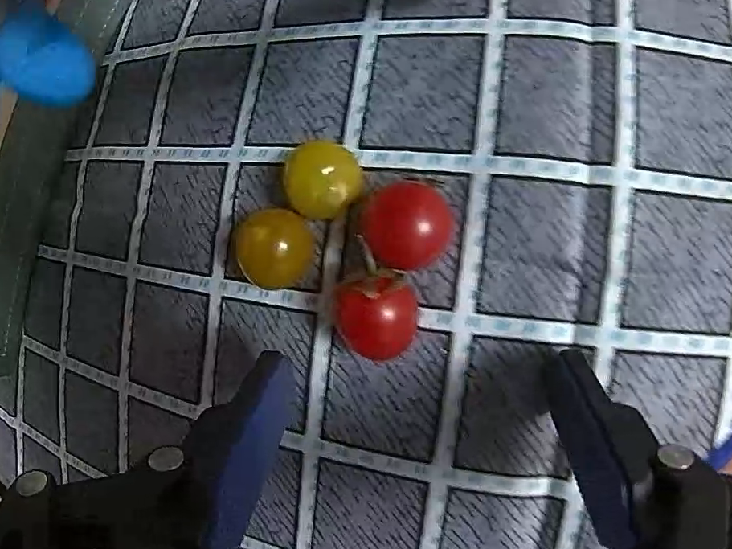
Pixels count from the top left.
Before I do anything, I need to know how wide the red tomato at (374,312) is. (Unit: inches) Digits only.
0.8
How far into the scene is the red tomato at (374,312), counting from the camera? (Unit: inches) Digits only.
4.8
